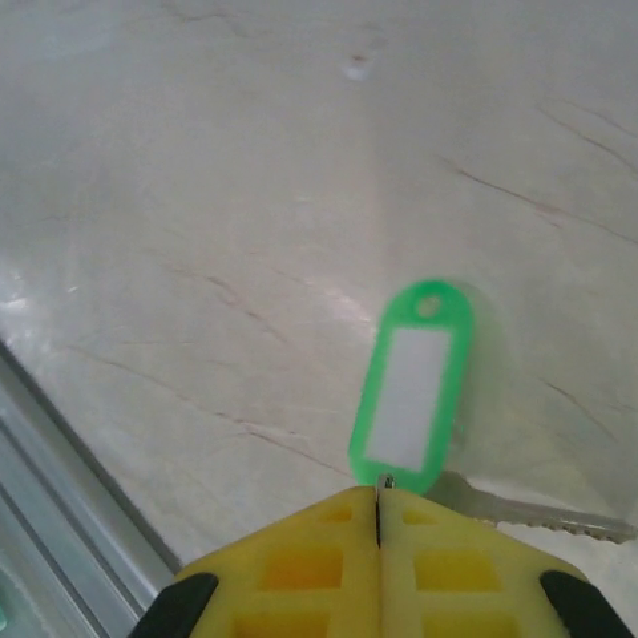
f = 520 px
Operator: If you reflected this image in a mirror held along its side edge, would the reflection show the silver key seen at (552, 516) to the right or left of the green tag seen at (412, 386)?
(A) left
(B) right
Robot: A
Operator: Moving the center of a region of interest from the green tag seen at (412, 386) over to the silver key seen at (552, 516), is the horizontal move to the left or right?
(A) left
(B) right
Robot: B
